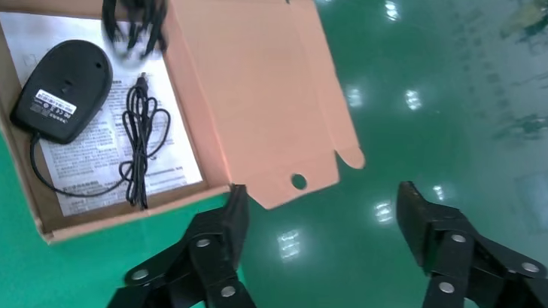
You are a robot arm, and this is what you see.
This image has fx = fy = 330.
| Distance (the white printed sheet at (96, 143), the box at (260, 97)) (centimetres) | 19.4 |
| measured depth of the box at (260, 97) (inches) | 16.6 |
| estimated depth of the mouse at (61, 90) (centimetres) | 31.4 |
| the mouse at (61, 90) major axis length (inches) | 4.3 |
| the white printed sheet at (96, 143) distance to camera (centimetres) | 34.2 |
